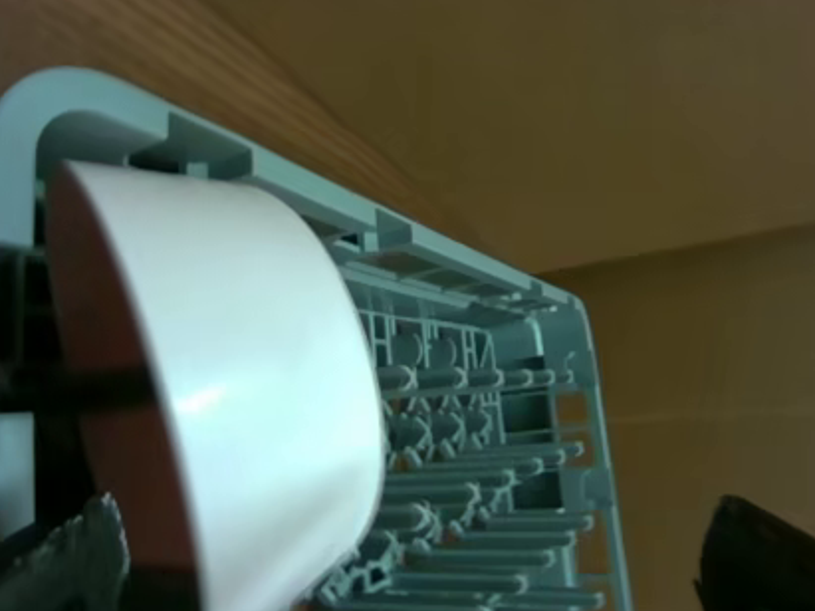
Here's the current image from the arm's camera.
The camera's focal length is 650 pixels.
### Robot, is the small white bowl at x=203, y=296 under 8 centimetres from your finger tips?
Yes.

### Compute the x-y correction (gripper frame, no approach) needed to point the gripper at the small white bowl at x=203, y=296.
Left: 3.5 centimetres, up: 2.6 centimetres.

